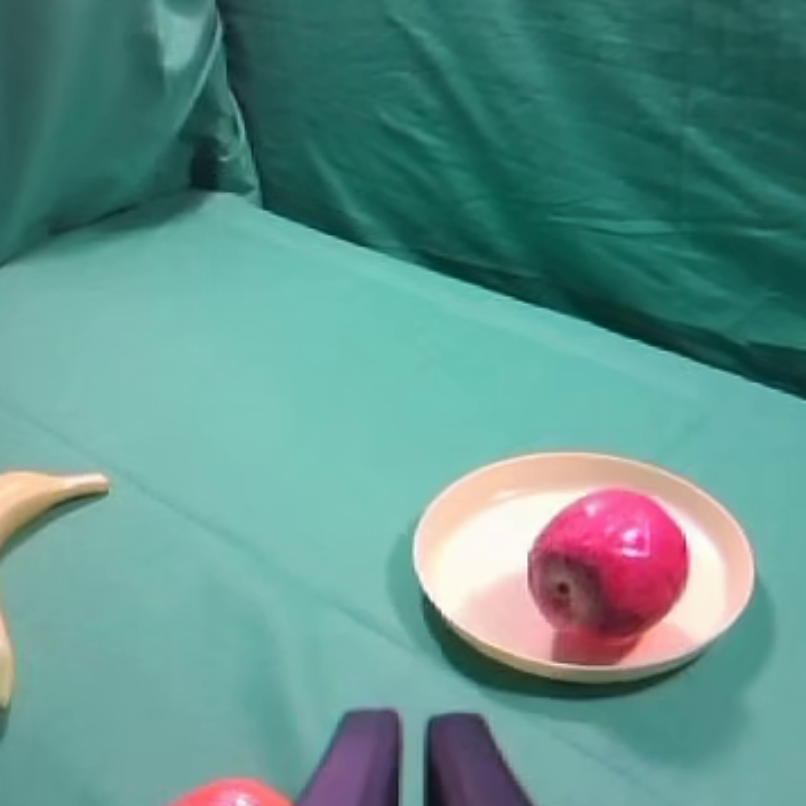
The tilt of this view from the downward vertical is 58°.
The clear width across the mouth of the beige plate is 7.1 inches.
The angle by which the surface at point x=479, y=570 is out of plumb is 87°.
